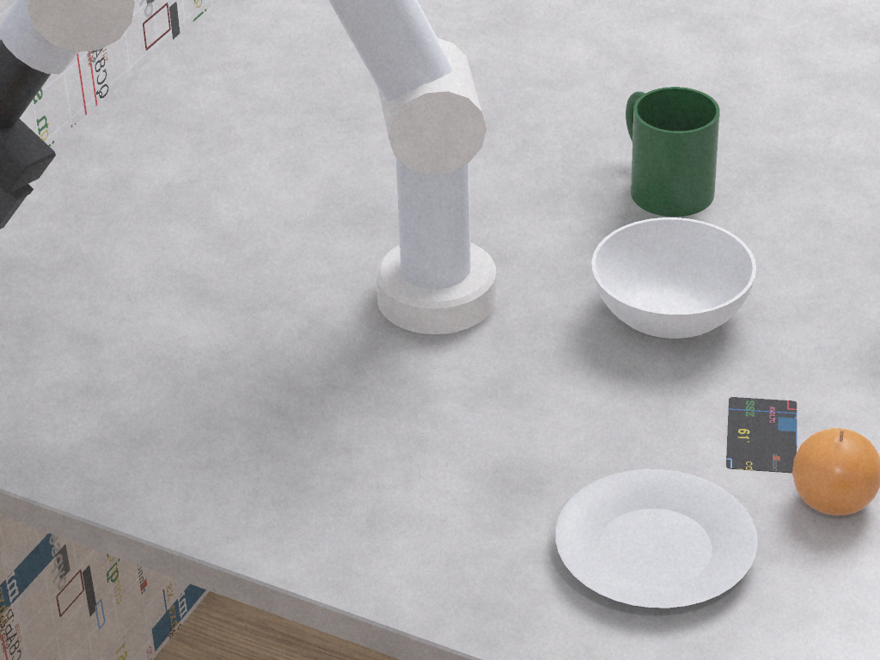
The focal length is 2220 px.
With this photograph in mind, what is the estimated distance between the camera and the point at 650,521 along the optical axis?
1658 mm

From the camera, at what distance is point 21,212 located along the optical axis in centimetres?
200.4

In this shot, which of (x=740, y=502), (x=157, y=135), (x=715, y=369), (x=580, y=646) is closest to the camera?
(x=580, y=646)

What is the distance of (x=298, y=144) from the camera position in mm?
2080

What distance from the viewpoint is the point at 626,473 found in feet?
5.527

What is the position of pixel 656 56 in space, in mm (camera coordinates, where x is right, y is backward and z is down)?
(214, -2190, -270)

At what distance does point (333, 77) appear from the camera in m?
2.173

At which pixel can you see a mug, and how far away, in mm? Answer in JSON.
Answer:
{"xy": [673, 149], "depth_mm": 1930}

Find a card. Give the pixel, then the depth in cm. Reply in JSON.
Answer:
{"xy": [761, 435], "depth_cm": 173.7}

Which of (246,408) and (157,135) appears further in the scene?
(157,135)

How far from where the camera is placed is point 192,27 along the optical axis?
2257mm

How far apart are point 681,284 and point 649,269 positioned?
30mm

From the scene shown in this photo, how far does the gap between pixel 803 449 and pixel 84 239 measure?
689 millimetres

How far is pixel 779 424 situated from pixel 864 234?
0.275 metres

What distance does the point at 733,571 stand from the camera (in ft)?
5.253

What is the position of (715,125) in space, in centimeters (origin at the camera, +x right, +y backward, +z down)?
(24.0, -193.6, -17.8)

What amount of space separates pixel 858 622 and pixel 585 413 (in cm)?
29.7

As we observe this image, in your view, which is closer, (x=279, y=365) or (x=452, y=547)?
(x=452, y=547)

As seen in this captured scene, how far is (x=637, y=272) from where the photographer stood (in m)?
1.885
